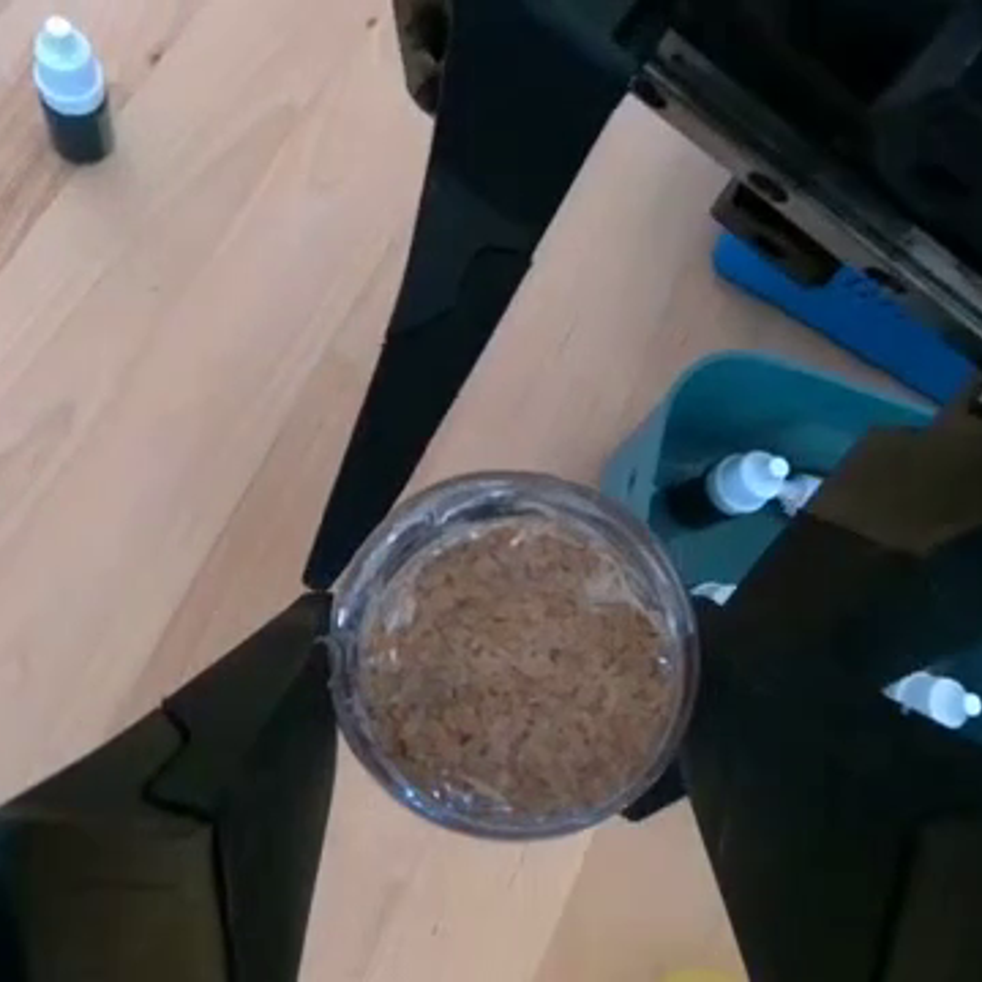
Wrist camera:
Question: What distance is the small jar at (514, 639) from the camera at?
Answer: Roughly 86mm.

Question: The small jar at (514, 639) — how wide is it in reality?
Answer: The small jar at (514, 639): about 36mm.

